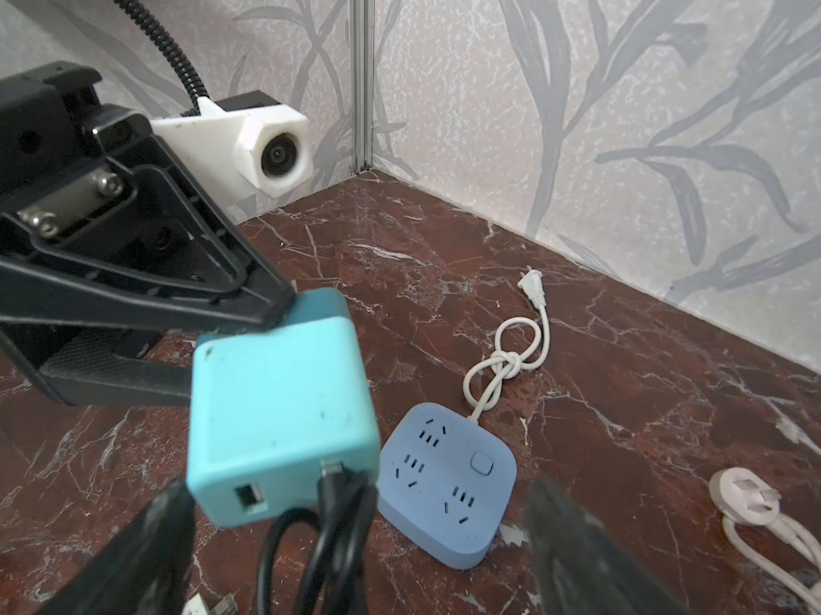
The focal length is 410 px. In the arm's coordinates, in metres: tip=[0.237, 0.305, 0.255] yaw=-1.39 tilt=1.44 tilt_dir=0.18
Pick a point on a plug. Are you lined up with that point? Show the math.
Plug: at (277, 400)
Spot straight below the gripper: (349, 497)
Offset right in the picture ≈ -0.015 m
Offset up in the picture ≈ 0.009 m
Picture right, in the arm's axes = (cos(yaw), sin(yaw)) = (cos(-1.39), sin(-1.39)) = (0.180, -0.984)
Picture up, in the arm's axes = (-sin(yaw), cos(yaw)) = (0.984, 0.180)
Move = offset right × picture right + offset up × picture up = -0.015 × (0.180, -0.984) + 0.009 × (0.984, 0.180) = (0.006, 0.016) m
New position = tip + move = (0.237, 0.305) + (0.006, 0.016) = (0.243, 0.321) m
Length of the move = √(0.006² + 0.016²) = 0.017 m
Lined up (within 0.02 m)? 0.017 < 0.02, so yes
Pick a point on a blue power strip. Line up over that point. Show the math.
Blue power strip: at (448, 481)
Spot straight below the gripper: (349, 497)
Offset right in the picture ≈ 0.070 m
Offset up in the picture ≈ 0.121 m
Picture right, in the arm's axes = (cos(yaw), sin(yaw)) = (cos(-1.39), sin(-1.39)) = (0.180, -0.984)
Picture up, in the arm's axes = (-sin(yaw), cos(yaw)) = (0.984, 0.180)
Move = offset right × picture right + offset up × picture up = 0.070 × (0.180, -0.984) + 0.121 × (0.984, 0.180) = (0.132, -0.047) m
New position = tip + move = (0.237, 0.305) + (0.132, -0.047) = (0.369, 0.258) m
Length of the move = √(0.132² + (-0.047)²) = 0.140 m
Lined up already (within 0.02 m)? 0.140 ≥ 0.02, so no
